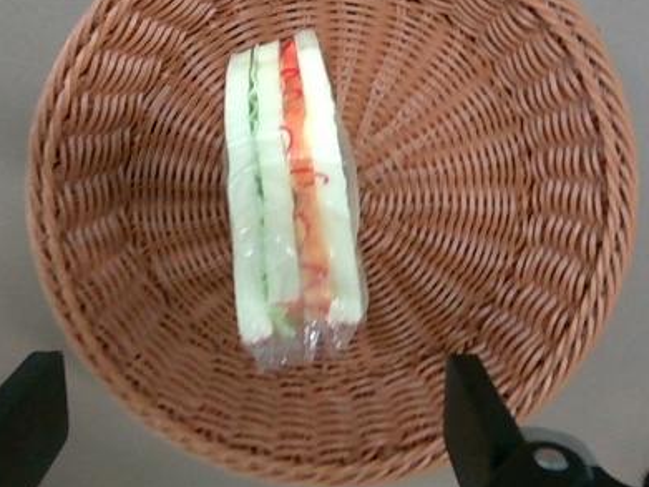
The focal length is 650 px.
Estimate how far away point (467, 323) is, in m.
0.357
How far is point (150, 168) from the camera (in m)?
0.350
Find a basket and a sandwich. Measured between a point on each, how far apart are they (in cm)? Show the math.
Basket: pixel (503, 49), depth ≈ 32.8 cm
Sandwich: pixel (291, 200), depth ≈ 26.2 cm
Offset in the image plane ≈ 12.9 cm
Depth offset = 32.8 − 26.2 = 6.6 cm
Distance = √(offset in the image plane² + depth offset²) = √(12.9² + 6.6²) = 14.5 cm
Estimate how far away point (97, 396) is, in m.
0.380
